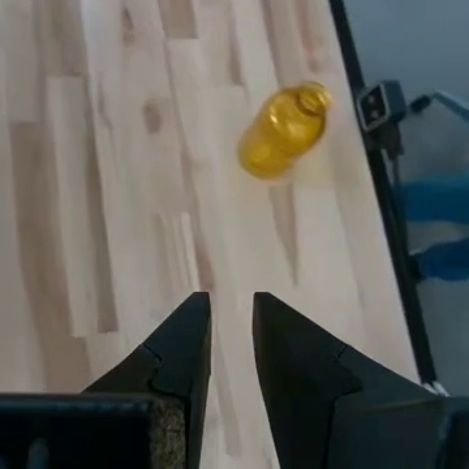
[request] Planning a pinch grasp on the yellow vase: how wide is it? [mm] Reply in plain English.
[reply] Maybe 59 millimeters.
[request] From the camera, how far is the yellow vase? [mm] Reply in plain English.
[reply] Roughly 392 millimeters.
